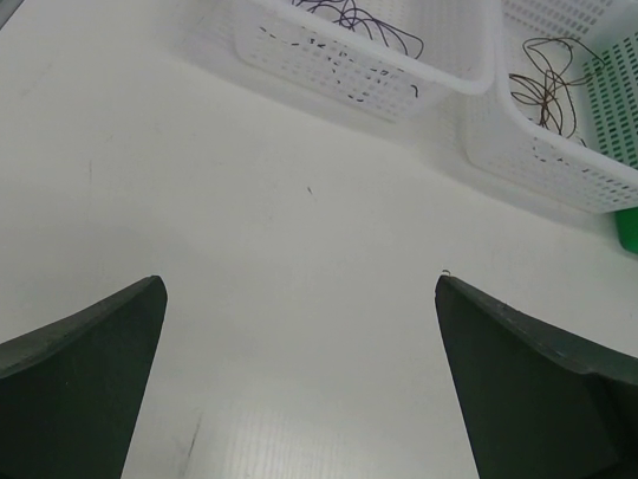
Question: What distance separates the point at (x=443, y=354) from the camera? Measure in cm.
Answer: The distance from the camera to the point at (x=443, y=354) is 40.1 cm.

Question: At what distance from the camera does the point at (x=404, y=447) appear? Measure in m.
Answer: The point at (x=404, y=447) is at a depth of 0.354 m.

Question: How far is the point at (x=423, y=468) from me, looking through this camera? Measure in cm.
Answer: Looking through the camera, the point at (x=423, y=468) is about 35.2 cm away.

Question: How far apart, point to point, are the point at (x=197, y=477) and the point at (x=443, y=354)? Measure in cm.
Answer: From the point at (x=197, y=477) to the point at (x=443, y=354) it is 21.9 cm.

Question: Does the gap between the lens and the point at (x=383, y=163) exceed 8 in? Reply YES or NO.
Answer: YES.

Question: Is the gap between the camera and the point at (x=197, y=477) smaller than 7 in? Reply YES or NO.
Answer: NO.

